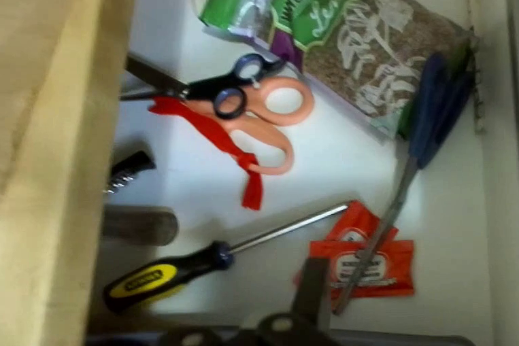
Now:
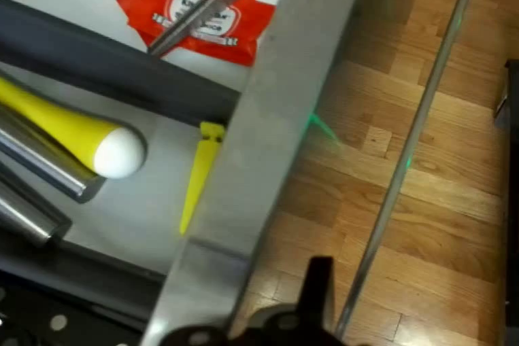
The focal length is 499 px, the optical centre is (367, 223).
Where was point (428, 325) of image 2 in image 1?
out of view
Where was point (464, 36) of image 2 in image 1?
hidden
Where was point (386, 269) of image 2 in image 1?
out of view
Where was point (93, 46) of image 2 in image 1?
hidden
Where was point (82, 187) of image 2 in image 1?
out of view
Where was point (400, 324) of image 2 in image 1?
out of view
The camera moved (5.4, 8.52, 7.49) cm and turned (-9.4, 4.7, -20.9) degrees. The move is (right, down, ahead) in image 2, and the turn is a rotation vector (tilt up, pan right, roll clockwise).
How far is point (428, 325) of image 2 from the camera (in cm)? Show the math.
Same point in image 1: out of view, so can't triangulate
Estimated depth ≈ 102.0 cm
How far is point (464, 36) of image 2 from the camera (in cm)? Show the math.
Same point in image 1: hidden, so can't triangulate
Estimated depth ≈ 108.9 cm
